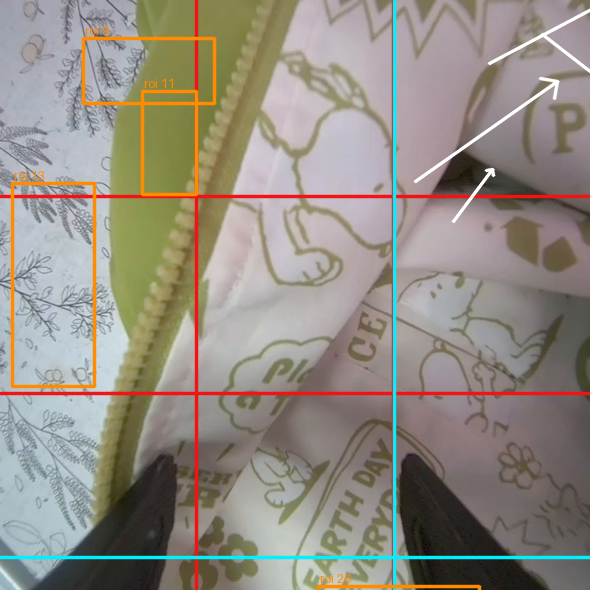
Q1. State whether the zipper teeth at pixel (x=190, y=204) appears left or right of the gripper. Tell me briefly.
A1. Left, that's it.

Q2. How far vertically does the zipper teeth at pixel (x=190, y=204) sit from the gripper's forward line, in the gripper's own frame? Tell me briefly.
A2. That's 71 mm up, gripper frame.

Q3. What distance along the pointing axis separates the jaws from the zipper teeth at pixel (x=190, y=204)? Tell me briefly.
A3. 8 mm or so.

